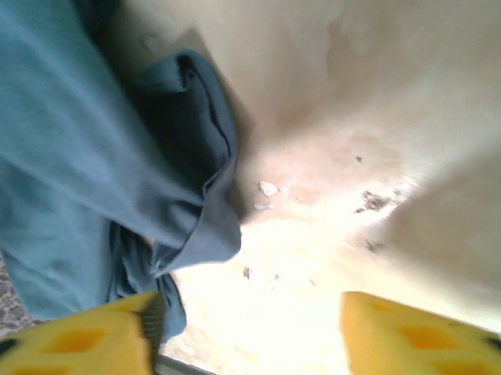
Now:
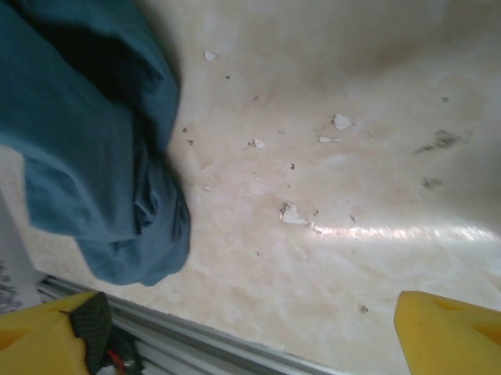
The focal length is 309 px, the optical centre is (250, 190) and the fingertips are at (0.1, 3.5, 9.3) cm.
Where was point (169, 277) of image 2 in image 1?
[177, 335]
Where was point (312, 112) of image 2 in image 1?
[239, 180]
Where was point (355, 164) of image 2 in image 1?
[294, 229]
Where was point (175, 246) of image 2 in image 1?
[170, 311]
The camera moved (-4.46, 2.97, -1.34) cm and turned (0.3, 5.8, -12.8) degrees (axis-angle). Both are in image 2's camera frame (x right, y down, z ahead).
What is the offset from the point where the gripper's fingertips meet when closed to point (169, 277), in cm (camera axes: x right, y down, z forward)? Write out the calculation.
Same point in image 1: (177, 335)
Lens distortion: small
With the camera's turn undone = (177, 335) rotated by (-0.3, -5.8, 12.8) degrees = (111, 318)
Disparity in x = 111 - 169 = -58 px
Pixels from centre = 111 - 250 = -139 px
Depth = (focal length * move right - pixels from centre * move ahead) / disparity = (309 * (-4.46) - (-139) * (-1.34)) / (-58) = (-1378.14 - 186.26) / (-58) = -1564.4 / (-58) = 27.0 cm
Right of the camera = (x - centre x) * depth / focal length = (169 - 250) * 27.0 / 309 = -7.1 cm
Down from the camera = (y - centre y) * depth / focal length = (277 - 190) * 27.0 / 309 = 7.6 cm
Offset = (right, down, depth) - fingertips = (-7.1, 7.6, 27.0) - (0.1, 3.5, 9.3) = (-7.2, 4.1, 17.7) cm
Between the fingers? no
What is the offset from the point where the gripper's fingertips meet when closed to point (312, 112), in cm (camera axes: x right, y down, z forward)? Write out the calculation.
Same point in image 1: (239, 180)
Lens distortion: small
With the camera's turn undone = (239, 180) rotated by (-0.3, -5.8, 12.8) degrees = (210, 176)
Disparity in x = 210 - 312 = -102 px
Pixels from centre = 210 - 250 = -40 px
Depth = (focal length * move right - pixels from centre * move ahead) / disparity = (309 * (-4.46) - (-40) * (-1.34)) / (-102) = (-1378.14 - 53.6) / (-102) = -1431.74 / (-102) = 14.0 cm
Right of the camera = (x - centre x) * depth / focal length = (312 - 250) * 14.0 / 309 = 2.8 cm
Down from the camera = (y - centre y) * depth / focal length = (112 - 190) * 14.0 / 309 = -3.5 cm
Offset = (right, down, depth) - fingertips = (2.8, -3.5, 14.0) - (0.1, 3.5, 9.3) = (2.7, -7.0, 4.7) cm
Between the fingers? no
